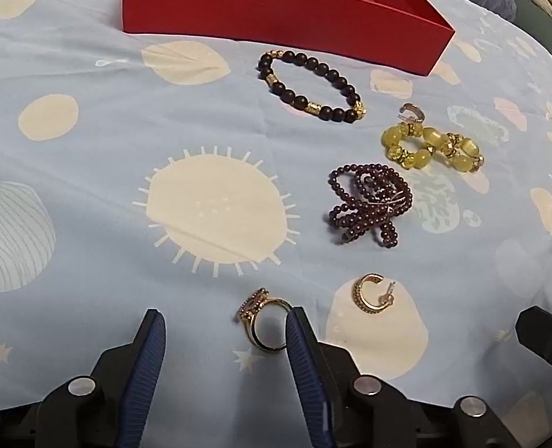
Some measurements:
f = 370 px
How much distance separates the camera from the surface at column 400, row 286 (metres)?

0.159m

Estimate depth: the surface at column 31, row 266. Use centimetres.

11.8cm

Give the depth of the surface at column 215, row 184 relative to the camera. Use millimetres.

160mm

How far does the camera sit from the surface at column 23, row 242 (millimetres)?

120mm

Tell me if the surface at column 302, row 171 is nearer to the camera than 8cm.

no

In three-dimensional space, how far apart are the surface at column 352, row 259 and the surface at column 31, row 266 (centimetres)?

13.5cm

